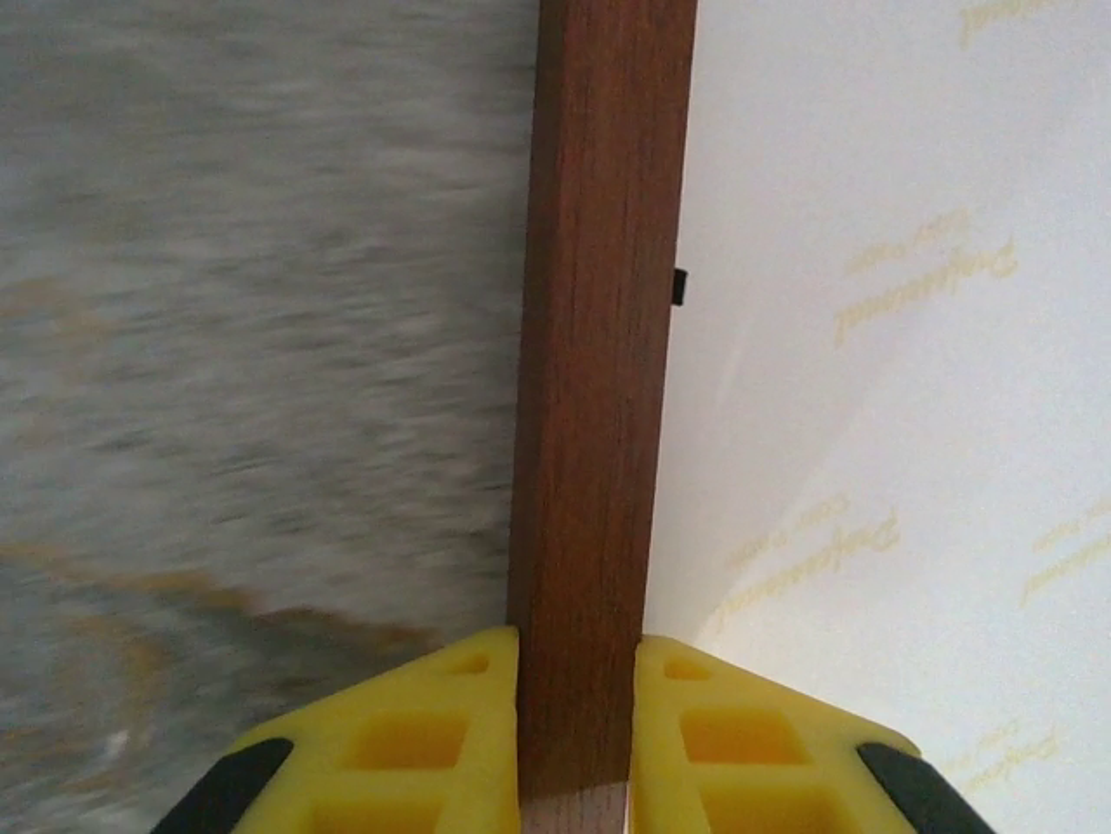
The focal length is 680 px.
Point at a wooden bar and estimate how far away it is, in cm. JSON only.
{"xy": [591, 435], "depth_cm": 8.2}
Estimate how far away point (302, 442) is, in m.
0.086
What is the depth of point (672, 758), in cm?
6.0
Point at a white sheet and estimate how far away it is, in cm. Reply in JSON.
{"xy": [868, 435], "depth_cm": 10.6}
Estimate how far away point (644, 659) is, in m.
0.081
